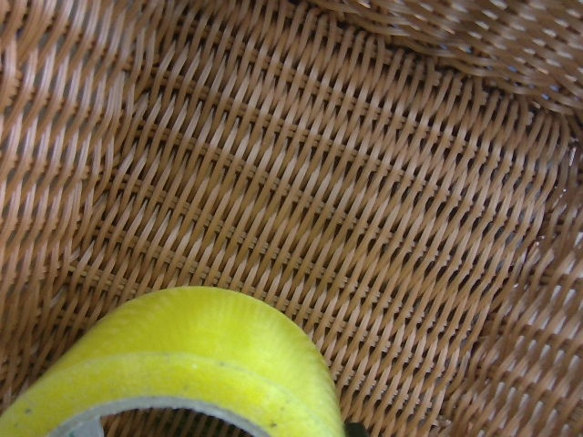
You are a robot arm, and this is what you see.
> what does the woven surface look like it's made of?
it looks like brown wicker or a plastic imitation of it.
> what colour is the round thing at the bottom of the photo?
it's bright yellow, with a greyish inner edge.
> distance camera point column 146, row 203
In cm, please. Leave out the unit.
17.3
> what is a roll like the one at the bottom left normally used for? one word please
sticking
